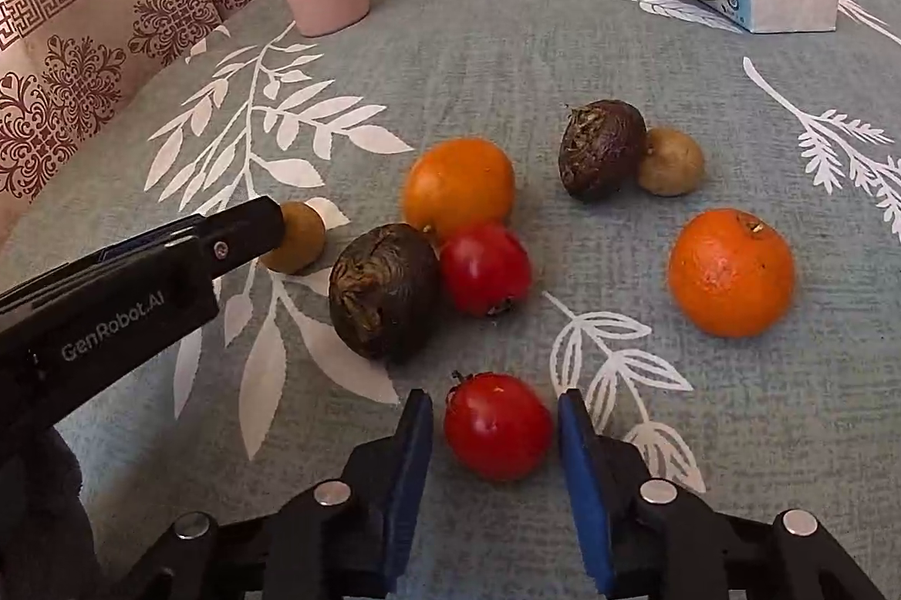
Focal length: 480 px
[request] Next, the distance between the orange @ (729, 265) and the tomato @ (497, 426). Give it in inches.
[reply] 2.9 in.
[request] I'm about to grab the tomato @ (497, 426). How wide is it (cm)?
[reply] 2.6 cm.
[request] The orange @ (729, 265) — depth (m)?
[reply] 0.118 m.
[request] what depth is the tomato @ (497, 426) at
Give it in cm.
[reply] 10.9 cm.
